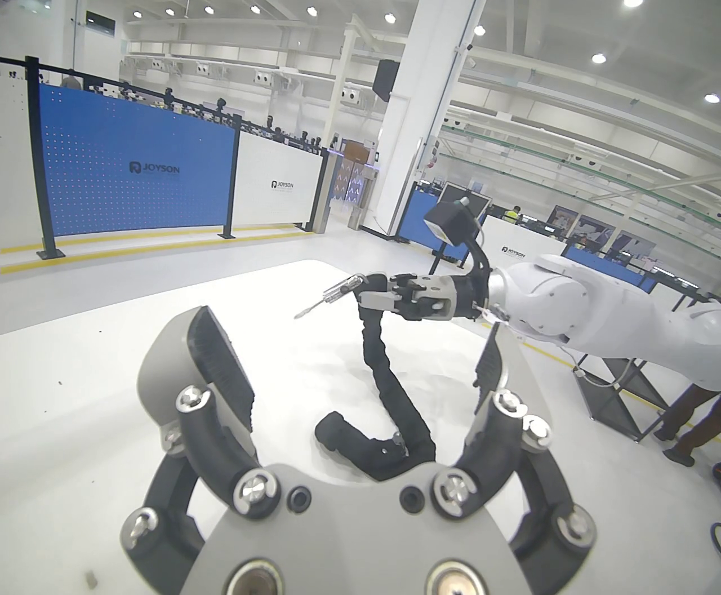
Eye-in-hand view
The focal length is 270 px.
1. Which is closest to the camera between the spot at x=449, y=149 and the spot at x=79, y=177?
The spot at x=79, y=177, it seems.
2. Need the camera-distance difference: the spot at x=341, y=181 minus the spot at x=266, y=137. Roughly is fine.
By about 5 ft.
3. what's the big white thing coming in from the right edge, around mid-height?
It's a white robot arm with a gripper on its end.
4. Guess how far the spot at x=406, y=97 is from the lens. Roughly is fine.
12 ft from the camera.
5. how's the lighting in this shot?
Bright, lit by overhead lights
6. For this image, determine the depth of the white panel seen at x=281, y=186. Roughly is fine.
Estimated at 10 ft.
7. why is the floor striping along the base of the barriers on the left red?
It isn't red, the striping there is yellow.
